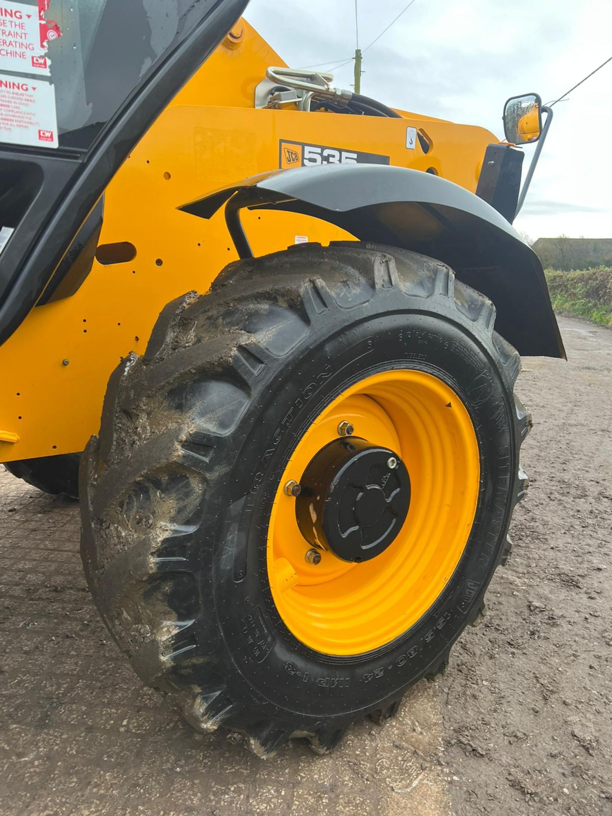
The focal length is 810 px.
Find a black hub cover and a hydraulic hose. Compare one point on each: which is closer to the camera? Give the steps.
Black hub cover: pixel (352, 499), depth ≈ 176.2 cm
Hydraulic hose: pixel (375, 106), depth ≈ 277.6 cm
Depths: 176.2 < 277.6
Closer: black hub cover
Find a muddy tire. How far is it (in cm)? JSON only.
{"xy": [236, 463], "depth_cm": 150.3}
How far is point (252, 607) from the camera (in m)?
1.580
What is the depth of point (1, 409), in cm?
172.9
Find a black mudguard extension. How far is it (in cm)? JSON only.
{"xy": [415, 230], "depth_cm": 199.3}
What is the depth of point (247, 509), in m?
1.541
